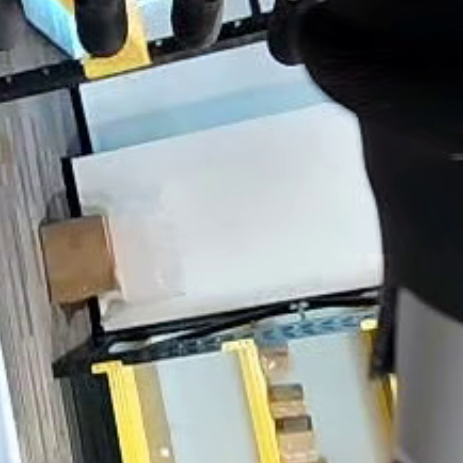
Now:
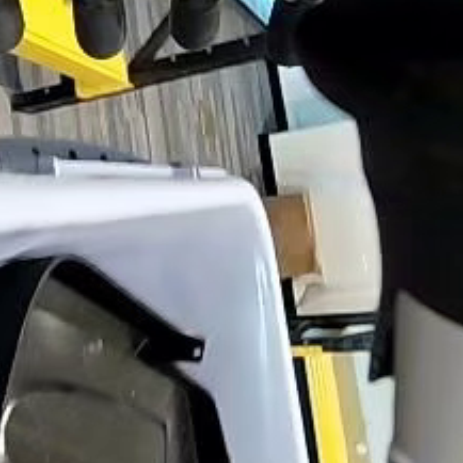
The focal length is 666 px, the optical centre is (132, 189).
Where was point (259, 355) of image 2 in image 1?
out of view
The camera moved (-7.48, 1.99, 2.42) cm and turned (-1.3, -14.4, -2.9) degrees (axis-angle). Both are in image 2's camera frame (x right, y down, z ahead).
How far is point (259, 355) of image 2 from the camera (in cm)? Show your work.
Match in image 1: out of view, so can't triangulate
Depth by eye ≈ 41.7 cm
